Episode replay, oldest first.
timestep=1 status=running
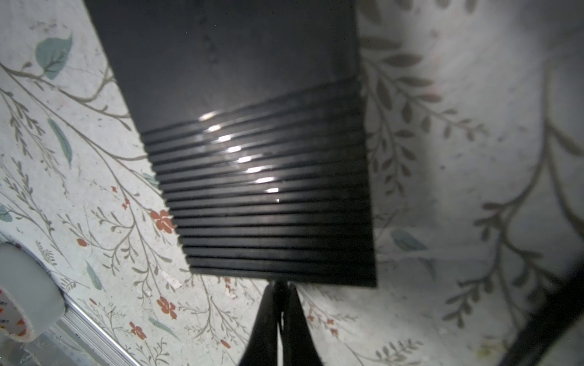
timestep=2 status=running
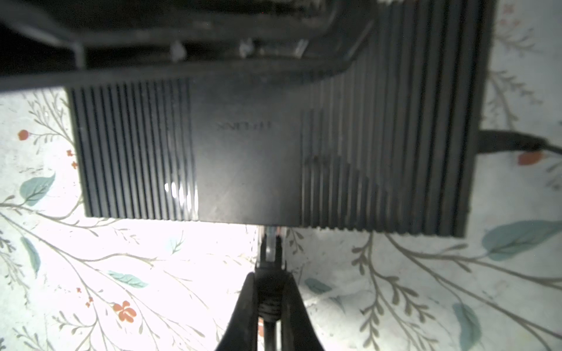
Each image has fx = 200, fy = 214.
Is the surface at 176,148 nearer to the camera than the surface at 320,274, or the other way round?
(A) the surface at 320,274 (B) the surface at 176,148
(B) the surface at 176,148
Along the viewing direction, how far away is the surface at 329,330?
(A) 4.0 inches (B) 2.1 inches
(A) 4.0 inches
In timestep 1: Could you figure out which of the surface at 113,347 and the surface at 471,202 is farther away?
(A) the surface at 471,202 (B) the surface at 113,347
(B) the surface at 113,347
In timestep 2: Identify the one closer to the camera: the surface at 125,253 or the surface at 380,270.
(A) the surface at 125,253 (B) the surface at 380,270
(B) the surface at 380,270
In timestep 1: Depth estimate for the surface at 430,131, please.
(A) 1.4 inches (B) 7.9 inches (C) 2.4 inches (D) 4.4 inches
(C) 2.4 inches
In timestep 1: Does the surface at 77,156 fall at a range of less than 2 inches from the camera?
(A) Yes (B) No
(B) No
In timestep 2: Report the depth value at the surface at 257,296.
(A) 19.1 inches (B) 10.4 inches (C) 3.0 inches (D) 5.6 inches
(C) 3.0 inches
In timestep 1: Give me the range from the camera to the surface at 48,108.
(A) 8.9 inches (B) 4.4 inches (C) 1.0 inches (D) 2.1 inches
(B) 4.4 inches
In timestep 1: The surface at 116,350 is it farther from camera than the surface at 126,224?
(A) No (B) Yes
(B) Yes
